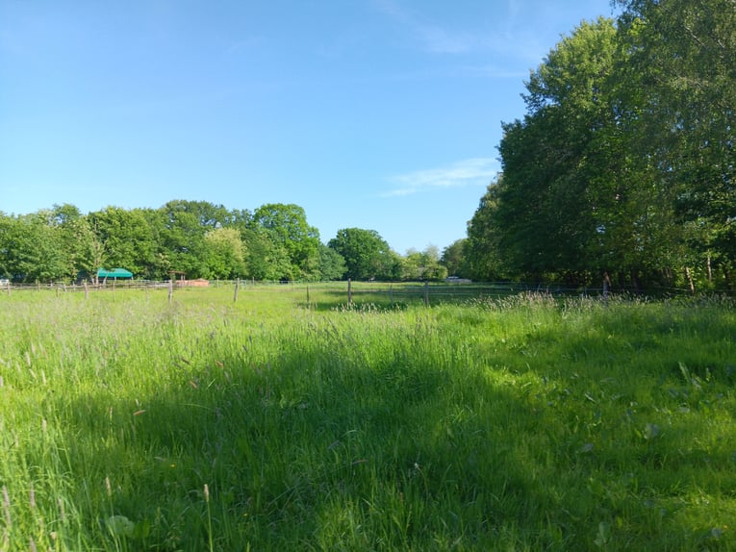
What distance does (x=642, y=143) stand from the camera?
15309mm

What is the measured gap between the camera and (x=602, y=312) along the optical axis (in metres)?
8.21

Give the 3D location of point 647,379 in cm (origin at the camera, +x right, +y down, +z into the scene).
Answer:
(346, 128, 458)

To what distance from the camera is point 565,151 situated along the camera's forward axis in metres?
22.8

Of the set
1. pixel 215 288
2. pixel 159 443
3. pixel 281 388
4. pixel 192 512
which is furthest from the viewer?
pixel 215 288

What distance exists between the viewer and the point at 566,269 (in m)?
24.3

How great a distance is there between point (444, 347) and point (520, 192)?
73.8 feet

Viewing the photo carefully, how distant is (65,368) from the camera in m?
4.25

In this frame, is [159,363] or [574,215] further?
[574,215]

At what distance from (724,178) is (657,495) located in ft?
57.3

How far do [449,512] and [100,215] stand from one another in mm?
69801

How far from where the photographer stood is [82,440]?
102 inches

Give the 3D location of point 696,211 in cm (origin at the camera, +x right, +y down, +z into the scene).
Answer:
(1310, -259, 1474)

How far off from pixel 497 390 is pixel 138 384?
12.6 feet

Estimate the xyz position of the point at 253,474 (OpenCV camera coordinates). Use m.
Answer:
(-0.74, 1.29, 2.39)

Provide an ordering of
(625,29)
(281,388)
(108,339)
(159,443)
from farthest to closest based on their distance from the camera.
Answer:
1. (625,29)
2. (108,339)
3. (281,388)
4. (159,443)

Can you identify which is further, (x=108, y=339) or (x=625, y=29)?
(x=625, y=29)

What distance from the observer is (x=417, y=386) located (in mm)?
4128

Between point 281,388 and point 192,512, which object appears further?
point 281,388

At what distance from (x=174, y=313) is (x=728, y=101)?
58.7 feet

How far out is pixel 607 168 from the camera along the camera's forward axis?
19.6 meters

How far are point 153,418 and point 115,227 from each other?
6671 cm

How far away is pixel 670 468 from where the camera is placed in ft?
8.64
